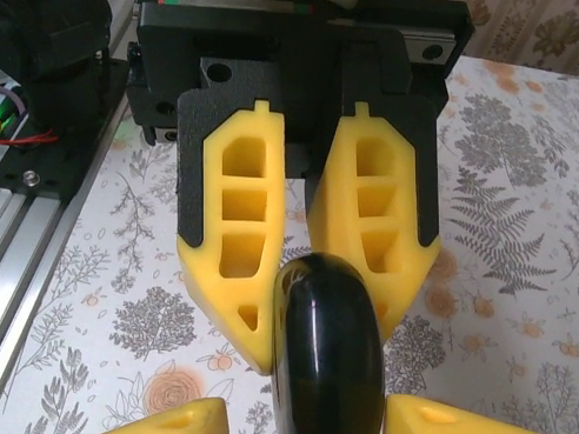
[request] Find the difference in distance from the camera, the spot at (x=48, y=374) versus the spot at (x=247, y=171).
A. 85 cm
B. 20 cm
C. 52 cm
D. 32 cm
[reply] B
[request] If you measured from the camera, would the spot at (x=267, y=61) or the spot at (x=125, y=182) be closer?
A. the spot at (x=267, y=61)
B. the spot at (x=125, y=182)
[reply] A
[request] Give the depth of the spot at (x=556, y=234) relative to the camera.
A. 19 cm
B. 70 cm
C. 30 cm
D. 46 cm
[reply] D
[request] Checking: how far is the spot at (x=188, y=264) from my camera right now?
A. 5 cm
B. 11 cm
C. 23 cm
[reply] B
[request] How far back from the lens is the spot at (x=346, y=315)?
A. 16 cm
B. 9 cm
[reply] B
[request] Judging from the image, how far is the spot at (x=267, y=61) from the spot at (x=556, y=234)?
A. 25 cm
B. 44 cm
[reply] B
